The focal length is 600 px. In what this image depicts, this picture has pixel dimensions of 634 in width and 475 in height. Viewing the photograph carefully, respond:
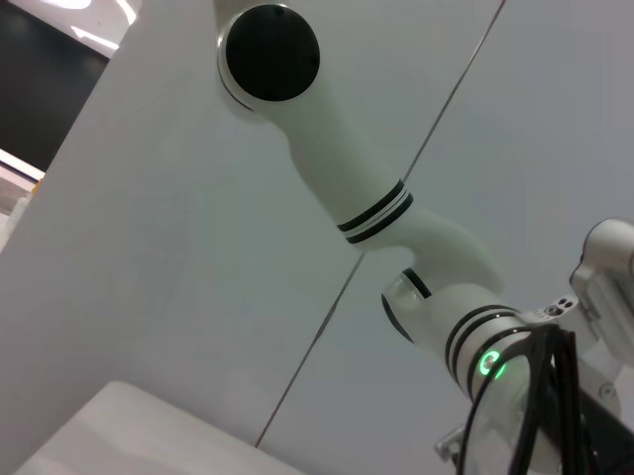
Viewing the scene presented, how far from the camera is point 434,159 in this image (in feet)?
2.26

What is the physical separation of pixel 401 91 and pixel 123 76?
298 mm

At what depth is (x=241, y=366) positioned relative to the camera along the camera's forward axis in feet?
2.19

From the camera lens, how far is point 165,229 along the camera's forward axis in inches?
25.27

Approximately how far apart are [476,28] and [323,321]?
37.2cm

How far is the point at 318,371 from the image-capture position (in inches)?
26.80

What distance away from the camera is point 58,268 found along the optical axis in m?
0.63

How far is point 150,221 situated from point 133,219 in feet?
0.06

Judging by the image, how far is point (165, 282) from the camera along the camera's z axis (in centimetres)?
64.8

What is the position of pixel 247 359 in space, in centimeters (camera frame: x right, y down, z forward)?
(-8.5, 13.4, 66.7)

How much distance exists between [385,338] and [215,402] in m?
0.20

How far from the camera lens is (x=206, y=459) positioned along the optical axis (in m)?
0.57

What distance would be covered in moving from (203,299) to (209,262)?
4.1 cm

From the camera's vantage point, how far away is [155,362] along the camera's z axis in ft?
2.14

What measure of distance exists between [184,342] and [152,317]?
45 mm

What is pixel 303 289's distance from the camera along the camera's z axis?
0.67 meters

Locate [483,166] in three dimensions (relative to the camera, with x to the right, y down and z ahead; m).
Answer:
(0.186, -0.084, 0.698)

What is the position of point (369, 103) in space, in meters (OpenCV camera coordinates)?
(0.052, -0.152, 0.670)
